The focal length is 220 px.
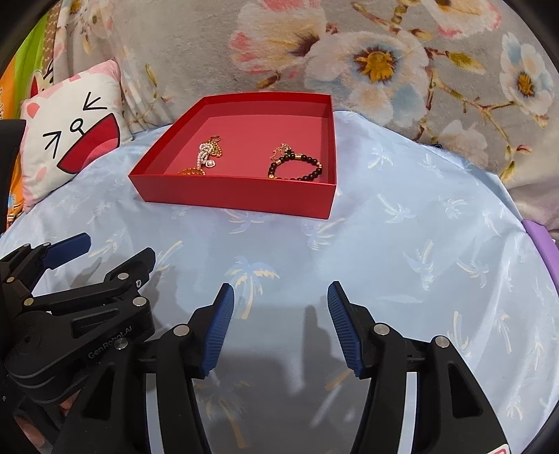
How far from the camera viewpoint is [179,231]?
20.6 centimetres

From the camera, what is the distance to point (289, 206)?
213 mm

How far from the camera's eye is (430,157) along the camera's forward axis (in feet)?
0.877

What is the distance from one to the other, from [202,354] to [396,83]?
1.365 ft

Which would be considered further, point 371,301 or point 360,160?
point 360,160

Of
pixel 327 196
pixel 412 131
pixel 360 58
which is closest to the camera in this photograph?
pixel 327 196

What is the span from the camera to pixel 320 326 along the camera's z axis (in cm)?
13.9

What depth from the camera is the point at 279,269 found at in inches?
6.90

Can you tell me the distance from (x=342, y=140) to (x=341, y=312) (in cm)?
28.1

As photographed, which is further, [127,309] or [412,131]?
[412,131]

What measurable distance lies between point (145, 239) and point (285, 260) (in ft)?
0.494

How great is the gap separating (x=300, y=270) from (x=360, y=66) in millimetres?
335

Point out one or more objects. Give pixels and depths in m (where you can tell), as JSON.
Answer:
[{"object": "shallow red box", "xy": [234, 195], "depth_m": 0.213}, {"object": "white cartoon-face pillow", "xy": [66, 129]}, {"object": "grey floral blanket", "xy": [384, 63], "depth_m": 0.234}]

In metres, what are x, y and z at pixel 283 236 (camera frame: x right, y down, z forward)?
(0.002, 0.001, 0.203)

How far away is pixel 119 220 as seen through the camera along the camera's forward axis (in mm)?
220

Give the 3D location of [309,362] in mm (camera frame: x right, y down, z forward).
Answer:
(18, 82, 121)

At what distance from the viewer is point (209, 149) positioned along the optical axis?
29.1 centimetres

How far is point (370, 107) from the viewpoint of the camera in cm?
31.2
